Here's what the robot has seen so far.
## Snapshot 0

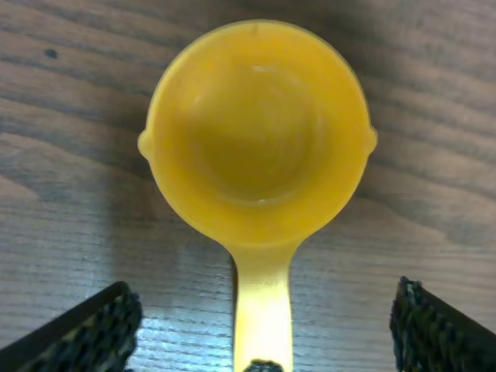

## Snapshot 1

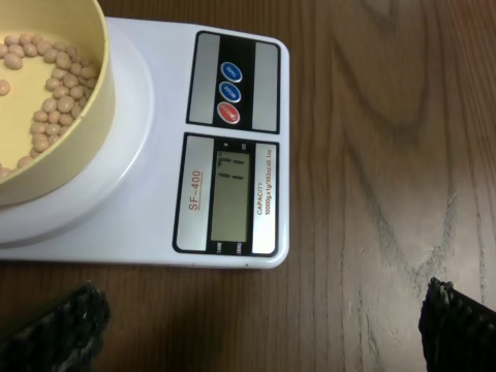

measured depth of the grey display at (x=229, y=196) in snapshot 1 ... 0.188 m.
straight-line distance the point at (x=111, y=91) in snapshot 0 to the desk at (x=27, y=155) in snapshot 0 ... 0.037 m.
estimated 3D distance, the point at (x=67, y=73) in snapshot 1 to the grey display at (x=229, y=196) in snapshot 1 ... 0.105 m.
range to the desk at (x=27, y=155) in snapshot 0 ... 0.122 m.
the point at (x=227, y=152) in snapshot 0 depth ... 0.121 m.
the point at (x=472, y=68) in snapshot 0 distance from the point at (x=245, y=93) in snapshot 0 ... 0.097 m.
